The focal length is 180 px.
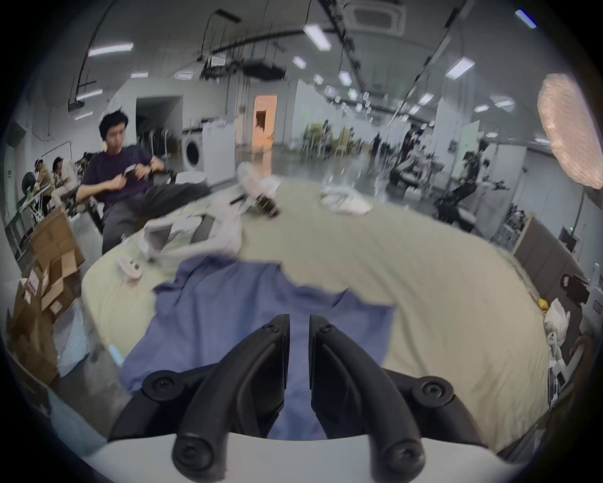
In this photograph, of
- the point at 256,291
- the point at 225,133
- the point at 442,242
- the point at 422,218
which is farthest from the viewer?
the point at 225,133

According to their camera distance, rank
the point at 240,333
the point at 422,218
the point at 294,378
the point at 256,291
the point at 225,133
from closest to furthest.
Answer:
the point at 294,378
the point at 240,333
the point at 256,291
the point at 422,218
the point at 225,133

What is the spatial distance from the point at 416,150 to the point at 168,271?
4331 mm

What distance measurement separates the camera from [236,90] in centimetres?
477.4

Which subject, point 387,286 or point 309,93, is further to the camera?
point 309,93

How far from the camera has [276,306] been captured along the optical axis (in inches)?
12.30

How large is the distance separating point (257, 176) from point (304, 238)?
0.266 meters

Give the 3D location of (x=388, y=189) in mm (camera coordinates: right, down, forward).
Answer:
(1766, -1069, 3241)

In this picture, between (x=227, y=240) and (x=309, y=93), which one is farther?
(x=309, y=93)

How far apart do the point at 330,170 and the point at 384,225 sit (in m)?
3.563

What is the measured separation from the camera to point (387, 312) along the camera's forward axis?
321 millimetres

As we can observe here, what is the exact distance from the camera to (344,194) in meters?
0.752

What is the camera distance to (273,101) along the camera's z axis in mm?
5287

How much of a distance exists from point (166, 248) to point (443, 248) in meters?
0.957

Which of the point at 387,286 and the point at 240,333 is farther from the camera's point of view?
the point at 387,286

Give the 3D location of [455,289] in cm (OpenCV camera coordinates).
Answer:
(45.5, 14.1, 38.7)

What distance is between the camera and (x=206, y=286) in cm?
31.9

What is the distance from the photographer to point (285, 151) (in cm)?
553.1

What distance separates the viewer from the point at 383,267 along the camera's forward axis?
1.451ft

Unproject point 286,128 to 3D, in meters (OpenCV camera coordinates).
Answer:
(-0.577, -4.258, 5.788)

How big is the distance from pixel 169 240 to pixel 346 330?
506 mm

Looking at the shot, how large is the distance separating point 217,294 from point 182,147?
254.4 centimetres

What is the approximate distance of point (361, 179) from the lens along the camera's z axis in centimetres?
359.6
